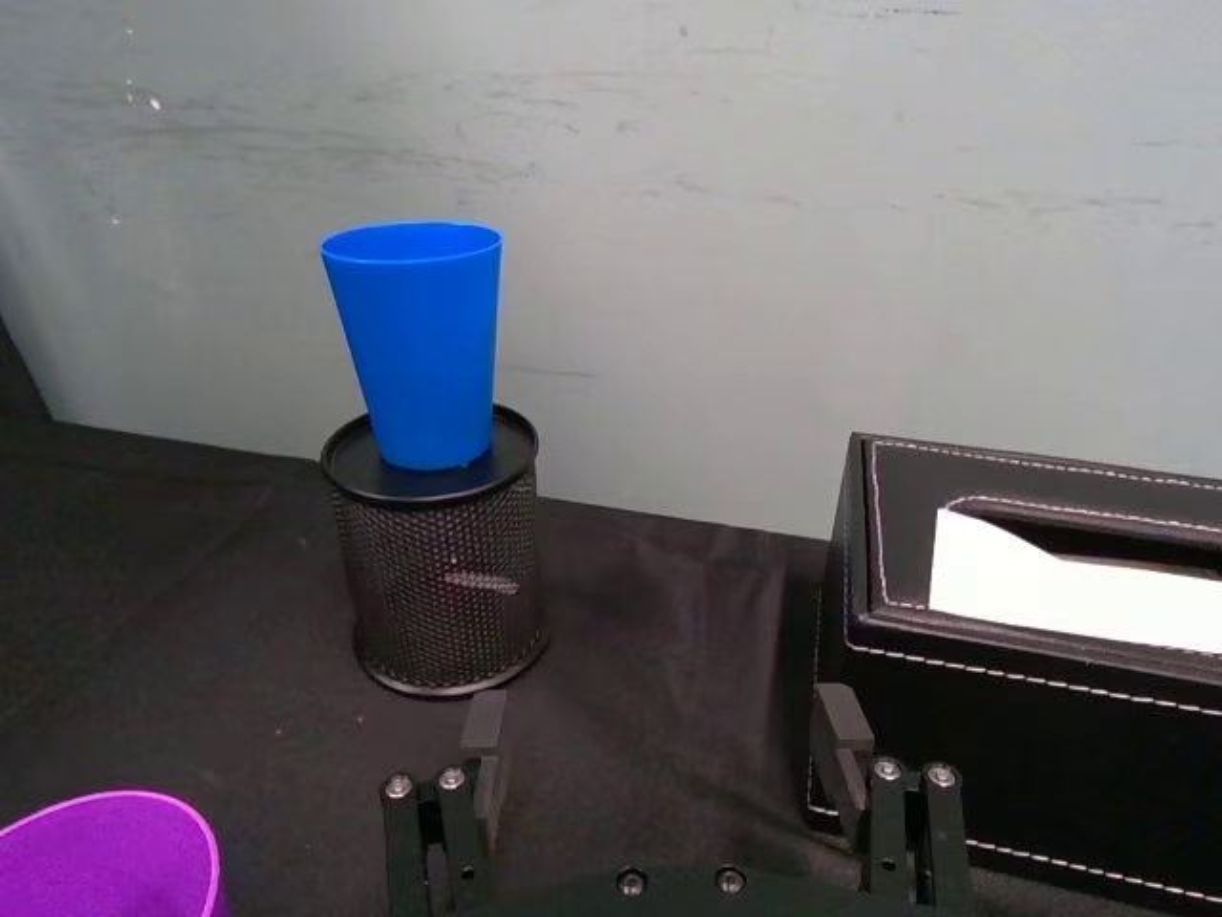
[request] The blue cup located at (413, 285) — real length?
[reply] 95 millimetres
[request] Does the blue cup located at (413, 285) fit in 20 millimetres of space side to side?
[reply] No
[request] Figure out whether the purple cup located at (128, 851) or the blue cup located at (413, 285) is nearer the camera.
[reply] The purple cup
